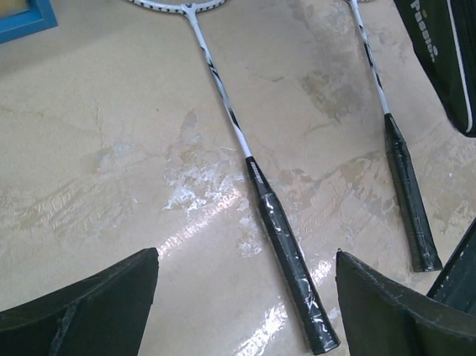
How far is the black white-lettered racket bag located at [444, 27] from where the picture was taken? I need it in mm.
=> 290 millimetres.
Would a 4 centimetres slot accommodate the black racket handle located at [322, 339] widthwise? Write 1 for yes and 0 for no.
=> 1
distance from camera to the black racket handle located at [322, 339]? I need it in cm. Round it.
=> 30 centimetres.
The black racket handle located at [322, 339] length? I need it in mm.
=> 204 millimetres.
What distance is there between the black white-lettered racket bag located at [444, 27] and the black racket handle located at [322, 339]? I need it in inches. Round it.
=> 12 inches.
